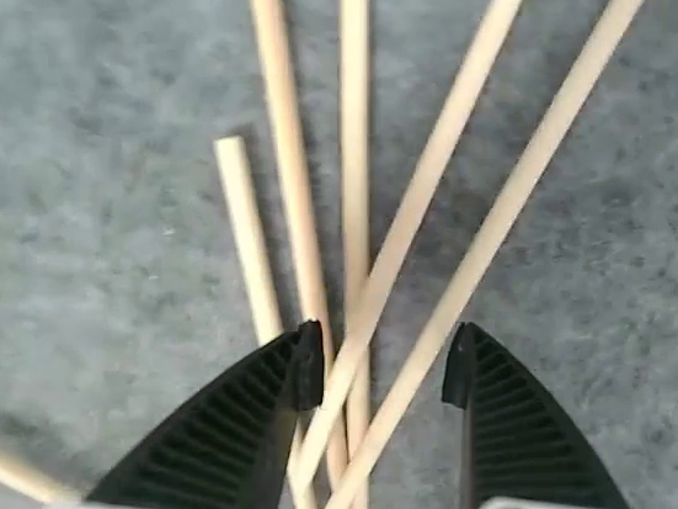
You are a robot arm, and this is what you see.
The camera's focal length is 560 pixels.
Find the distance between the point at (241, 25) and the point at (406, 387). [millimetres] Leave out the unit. 98
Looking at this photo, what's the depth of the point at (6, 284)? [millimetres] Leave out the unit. 146
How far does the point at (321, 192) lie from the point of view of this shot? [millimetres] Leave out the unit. 136
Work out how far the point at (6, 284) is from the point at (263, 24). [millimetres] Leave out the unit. 93
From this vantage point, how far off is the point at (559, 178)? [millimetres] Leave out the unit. 133
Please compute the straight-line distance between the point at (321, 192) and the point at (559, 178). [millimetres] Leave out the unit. 57
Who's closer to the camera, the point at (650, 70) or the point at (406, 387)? point at (650, 70)
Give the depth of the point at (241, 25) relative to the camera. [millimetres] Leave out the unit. 124
